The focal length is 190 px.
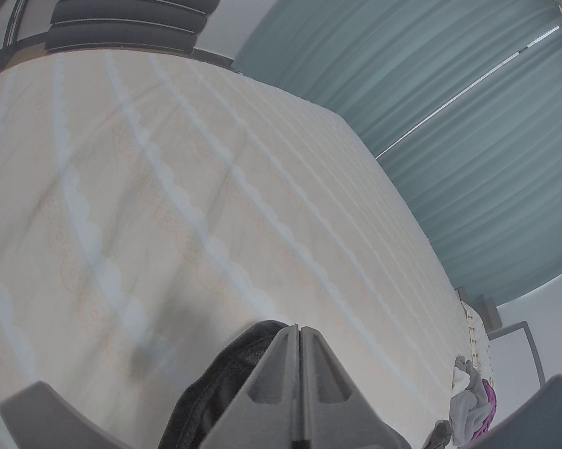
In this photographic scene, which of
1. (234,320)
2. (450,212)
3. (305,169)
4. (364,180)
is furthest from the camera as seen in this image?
(450,212)

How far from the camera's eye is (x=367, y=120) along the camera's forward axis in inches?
45.25

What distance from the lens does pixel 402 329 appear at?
0.840 feet

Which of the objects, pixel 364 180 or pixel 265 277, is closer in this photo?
pixel 265 277

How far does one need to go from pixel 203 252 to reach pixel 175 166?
0.290 feet

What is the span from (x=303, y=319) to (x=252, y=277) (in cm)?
6.3

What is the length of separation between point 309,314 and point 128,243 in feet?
0.529

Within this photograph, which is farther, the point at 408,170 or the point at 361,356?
the point at 408,170

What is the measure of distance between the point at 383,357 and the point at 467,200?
55.60 inches

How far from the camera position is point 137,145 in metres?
0.146

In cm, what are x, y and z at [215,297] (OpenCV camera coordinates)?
(-4.7, 5.2, 12.6)

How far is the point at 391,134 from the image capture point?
109.2cm

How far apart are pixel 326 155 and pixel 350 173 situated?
93 mm

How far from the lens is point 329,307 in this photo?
0.187m

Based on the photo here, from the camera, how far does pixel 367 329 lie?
20.5 centimetres

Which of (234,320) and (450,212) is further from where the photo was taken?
(450,212)

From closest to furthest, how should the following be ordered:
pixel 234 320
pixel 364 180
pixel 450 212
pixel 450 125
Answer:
pixel 234 320 < pixel 364 180 < pixel 450 125 < pixel 450 212

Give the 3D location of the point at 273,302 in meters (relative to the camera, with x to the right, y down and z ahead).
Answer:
(-0.007, 0.066, 0.153)

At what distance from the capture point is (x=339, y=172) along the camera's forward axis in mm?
426

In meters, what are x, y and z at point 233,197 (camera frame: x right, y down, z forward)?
(-0.048, -0.027, 0.187)

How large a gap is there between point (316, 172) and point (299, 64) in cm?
149.6

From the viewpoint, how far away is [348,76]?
108.2 cm

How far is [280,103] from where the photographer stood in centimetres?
44.5
